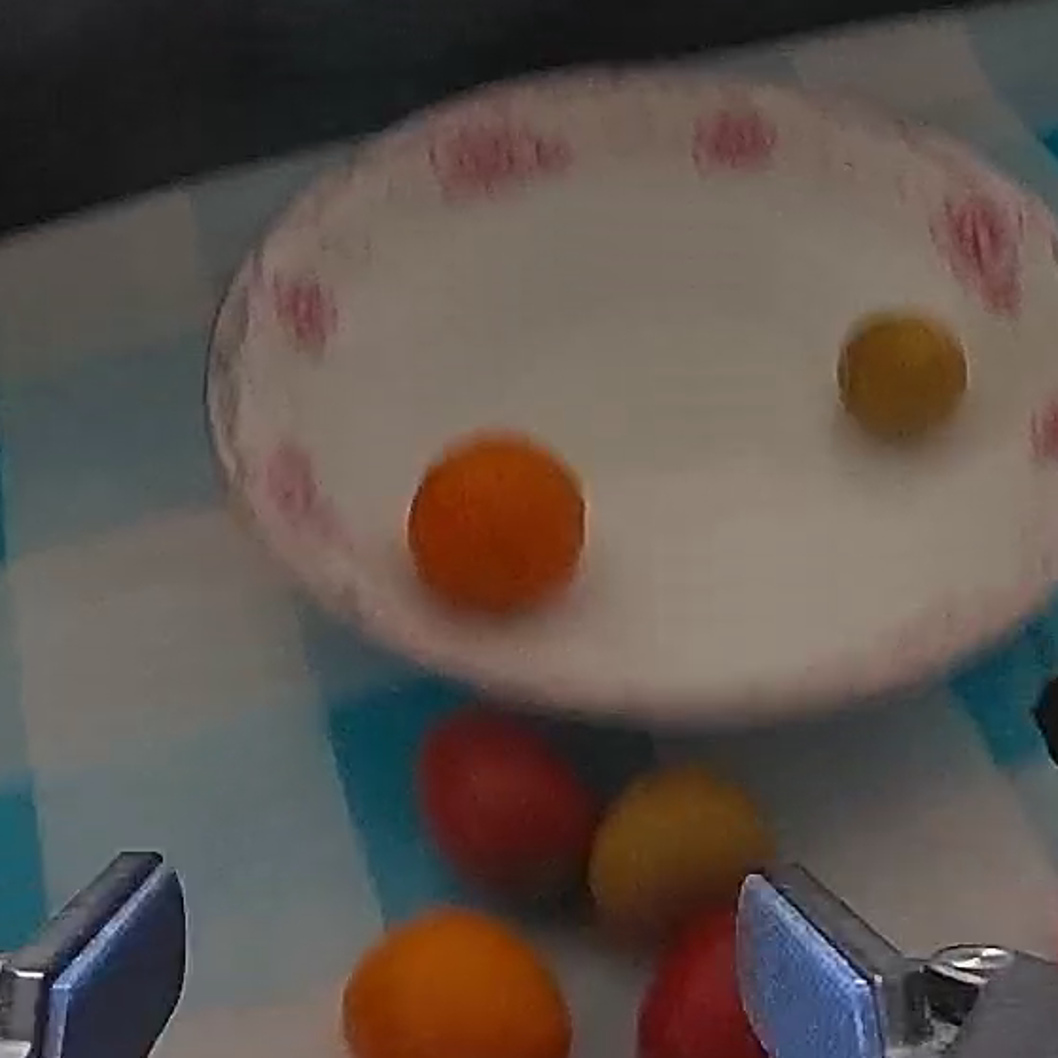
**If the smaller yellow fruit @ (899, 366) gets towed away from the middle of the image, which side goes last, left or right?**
left

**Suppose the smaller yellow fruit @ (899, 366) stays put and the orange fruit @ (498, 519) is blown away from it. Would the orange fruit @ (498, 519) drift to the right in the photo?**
no

